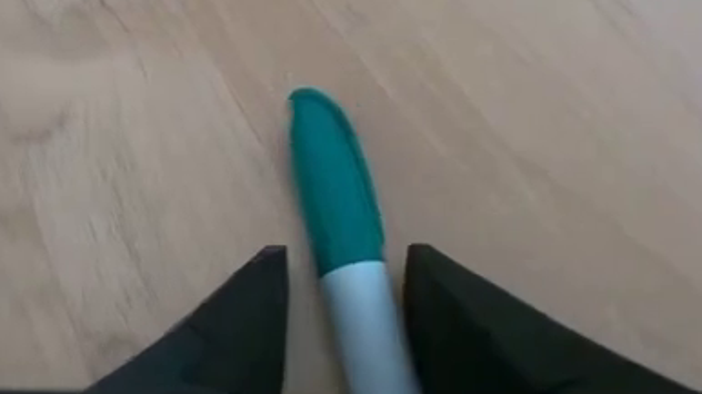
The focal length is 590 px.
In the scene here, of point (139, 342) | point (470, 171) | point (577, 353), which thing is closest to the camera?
point (577, 353)

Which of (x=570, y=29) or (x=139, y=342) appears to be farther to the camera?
(x=570, y=29)

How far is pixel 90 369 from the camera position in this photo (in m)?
0.090

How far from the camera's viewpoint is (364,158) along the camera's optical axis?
111 millimetres

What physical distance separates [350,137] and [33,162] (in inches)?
2.20

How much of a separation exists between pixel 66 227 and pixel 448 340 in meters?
0.064

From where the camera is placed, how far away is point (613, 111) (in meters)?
0.125

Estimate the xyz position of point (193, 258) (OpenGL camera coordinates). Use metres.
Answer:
(-0.027, -0.010, -0.099)

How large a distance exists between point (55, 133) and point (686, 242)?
118mm

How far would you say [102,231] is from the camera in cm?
9.7

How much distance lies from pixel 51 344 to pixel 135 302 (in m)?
0.014

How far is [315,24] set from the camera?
0.119 meters

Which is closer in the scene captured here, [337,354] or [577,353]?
[577,353]

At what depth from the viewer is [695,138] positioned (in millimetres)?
127

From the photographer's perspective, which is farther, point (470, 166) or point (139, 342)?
point (470, 166)

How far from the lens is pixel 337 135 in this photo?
10.1 cm

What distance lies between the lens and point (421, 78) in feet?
0.391

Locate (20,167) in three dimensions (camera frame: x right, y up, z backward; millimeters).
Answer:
(-58, 5, -98)

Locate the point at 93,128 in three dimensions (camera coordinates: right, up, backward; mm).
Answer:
(-47, 12, -103)

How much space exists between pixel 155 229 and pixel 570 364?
6.6 centimetres

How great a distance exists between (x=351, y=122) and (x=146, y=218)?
4.2 centimetres

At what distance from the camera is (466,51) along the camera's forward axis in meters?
0.123

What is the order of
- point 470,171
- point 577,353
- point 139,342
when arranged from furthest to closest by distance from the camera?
point 470,171 → point 139,342 → point 577,353
